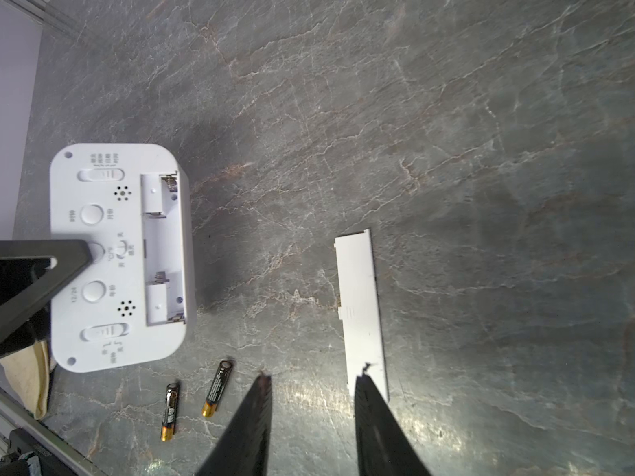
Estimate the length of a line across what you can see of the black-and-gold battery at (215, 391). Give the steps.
Real size: about 4.7 cm
Opposite edges: (206, 416), (228, 360)
Apparent size = sqrt((228 - 206)^2 + (416 - 360)^2) = 60 px
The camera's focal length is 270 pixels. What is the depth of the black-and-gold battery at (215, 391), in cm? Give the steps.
Depth = focal length * real size / apparent size = 270 * 4.7 / 60 = 21.1 cm
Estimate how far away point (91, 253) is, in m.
0.164
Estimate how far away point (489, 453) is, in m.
0.140
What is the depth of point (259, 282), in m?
0.222
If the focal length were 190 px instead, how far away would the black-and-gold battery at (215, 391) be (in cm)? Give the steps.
Depth = focal length * real size / apparent size = 190 * 4.7 / 60 = 14.9 cm
